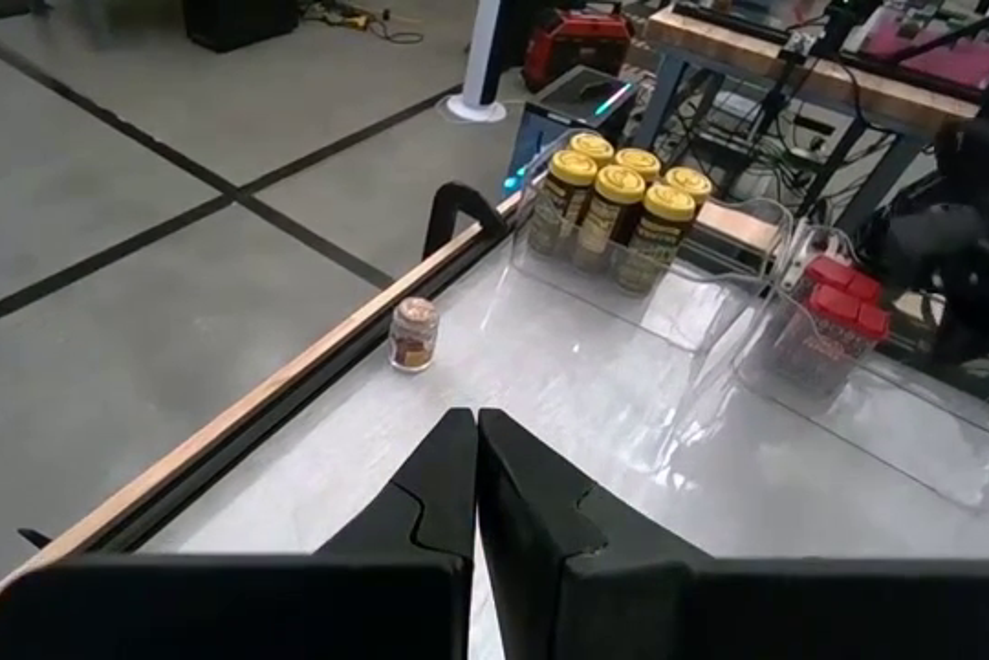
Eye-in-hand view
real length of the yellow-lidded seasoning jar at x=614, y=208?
108 mm
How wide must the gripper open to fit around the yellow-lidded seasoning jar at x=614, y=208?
49 mm
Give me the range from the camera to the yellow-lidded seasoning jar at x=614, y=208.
596 mm
